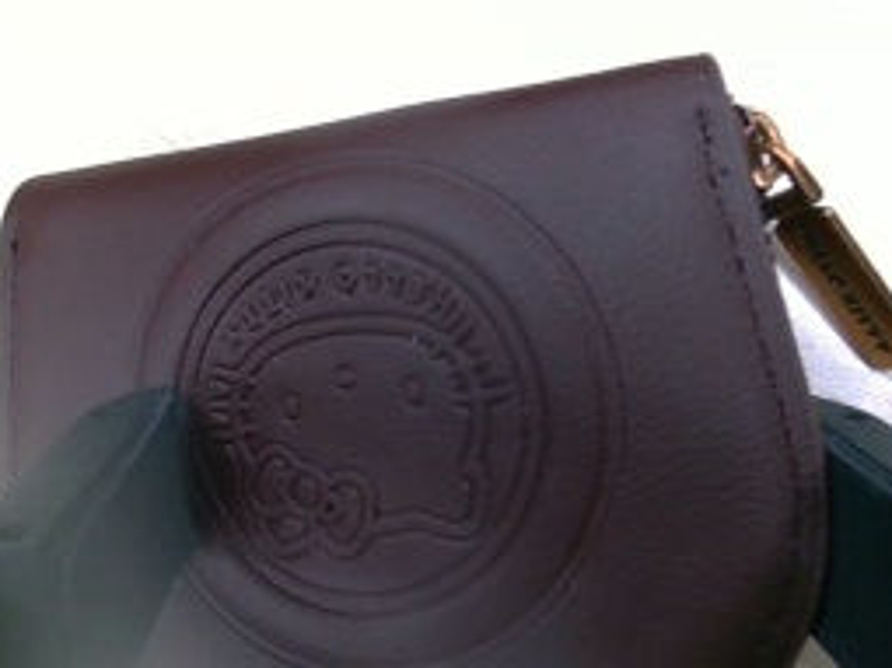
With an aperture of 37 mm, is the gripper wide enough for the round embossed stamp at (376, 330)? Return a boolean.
False
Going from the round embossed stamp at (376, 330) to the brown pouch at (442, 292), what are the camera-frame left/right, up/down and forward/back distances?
8 mm to the right, then 4 mm up, then 3 mm back.
